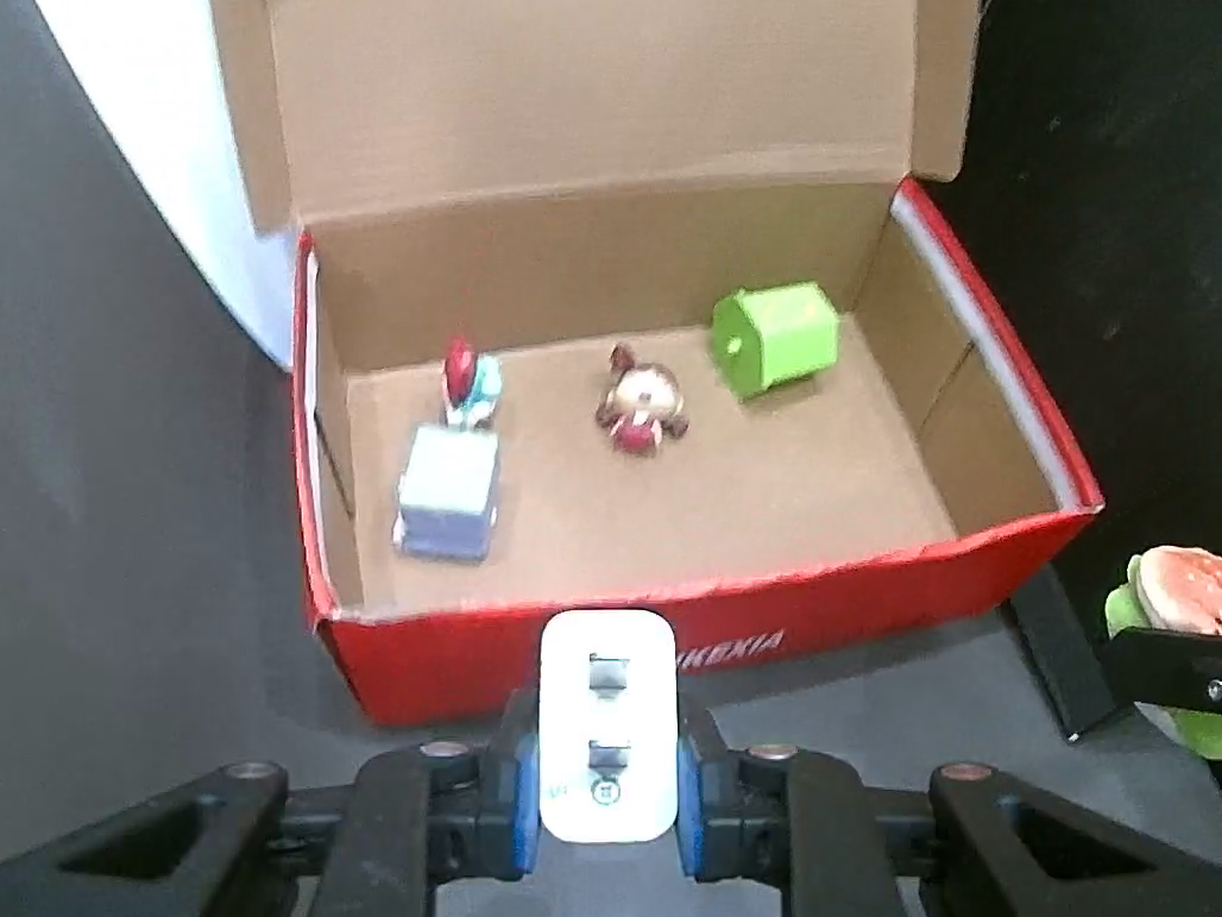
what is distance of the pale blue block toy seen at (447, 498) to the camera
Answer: 15.5 inches
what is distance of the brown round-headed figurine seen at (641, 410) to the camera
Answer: 17.8 inches
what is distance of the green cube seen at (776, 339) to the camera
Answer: 17.7 inches
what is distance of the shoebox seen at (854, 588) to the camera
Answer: 12.0 inches
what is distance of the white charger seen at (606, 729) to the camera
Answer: 4.9 inches
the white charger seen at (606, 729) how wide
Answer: 0.8 inches
